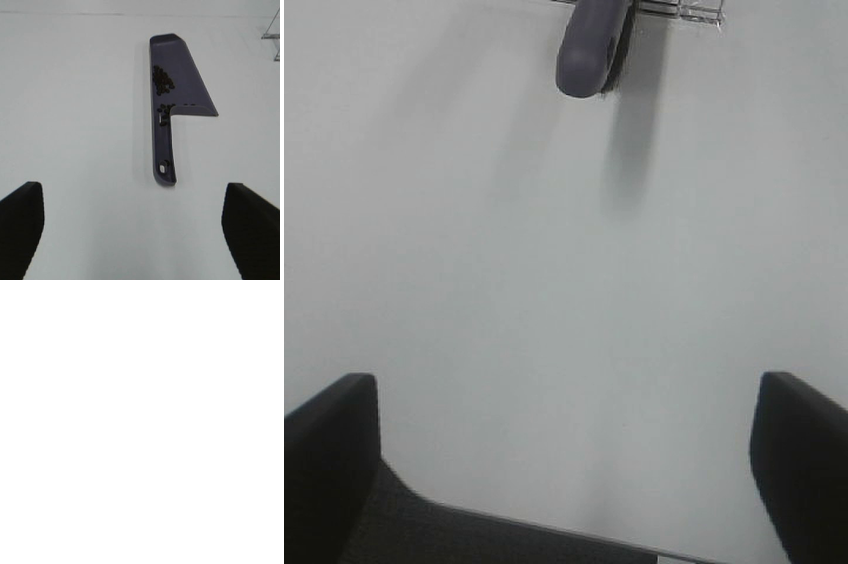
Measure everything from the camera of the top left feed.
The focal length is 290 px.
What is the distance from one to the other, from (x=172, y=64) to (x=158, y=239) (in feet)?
0.916

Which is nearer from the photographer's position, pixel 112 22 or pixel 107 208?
pixel 107 208

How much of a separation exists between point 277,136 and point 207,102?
0.108 metres

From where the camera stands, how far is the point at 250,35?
550mm

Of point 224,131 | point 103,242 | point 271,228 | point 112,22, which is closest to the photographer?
point 271,228

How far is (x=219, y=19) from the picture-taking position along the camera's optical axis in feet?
1.885

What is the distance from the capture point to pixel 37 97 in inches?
16.78

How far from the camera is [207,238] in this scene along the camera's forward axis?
32.6cm

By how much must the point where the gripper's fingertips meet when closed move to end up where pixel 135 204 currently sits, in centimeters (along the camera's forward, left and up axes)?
(22.0, 0.4, -4.9)

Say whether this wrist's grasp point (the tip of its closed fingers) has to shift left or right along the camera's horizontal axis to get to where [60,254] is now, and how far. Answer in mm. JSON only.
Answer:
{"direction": "left", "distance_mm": 81}

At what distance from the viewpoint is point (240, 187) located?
0.114 meters

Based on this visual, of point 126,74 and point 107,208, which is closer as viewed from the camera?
point 107,208

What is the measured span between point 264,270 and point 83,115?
13.80 inches

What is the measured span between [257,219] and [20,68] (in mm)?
452

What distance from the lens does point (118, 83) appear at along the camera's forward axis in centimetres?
45.5

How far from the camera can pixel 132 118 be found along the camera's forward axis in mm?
416

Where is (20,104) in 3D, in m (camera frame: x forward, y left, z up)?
(0.416, 0.173, 0.051)

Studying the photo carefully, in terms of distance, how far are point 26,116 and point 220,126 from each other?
0.277 metres

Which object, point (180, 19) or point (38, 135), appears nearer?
point (38, 135)

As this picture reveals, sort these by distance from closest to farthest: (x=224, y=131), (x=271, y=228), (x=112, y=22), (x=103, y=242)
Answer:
1. (x=271, y=228)
2. (x=103, y=242)
3. (x=224, y=131)
4. (x=112, y=22)

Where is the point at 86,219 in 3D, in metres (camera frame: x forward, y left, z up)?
(0.328, 0.060, -0.089)

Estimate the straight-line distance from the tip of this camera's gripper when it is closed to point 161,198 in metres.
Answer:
0.233

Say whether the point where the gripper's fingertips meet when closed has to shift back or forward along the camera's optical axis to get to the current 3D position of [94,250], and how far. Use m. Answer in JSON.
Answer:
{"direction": "forward", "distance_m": 0.188}

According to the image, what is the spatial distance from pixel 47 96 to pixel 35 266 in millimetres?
235

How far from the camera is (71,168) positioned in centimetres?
36.4

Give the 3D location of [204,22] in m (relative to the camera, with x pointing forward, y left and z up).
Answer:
(0.566, -0.127, 0.233)

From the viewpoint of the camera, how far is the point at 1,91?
0.427 m
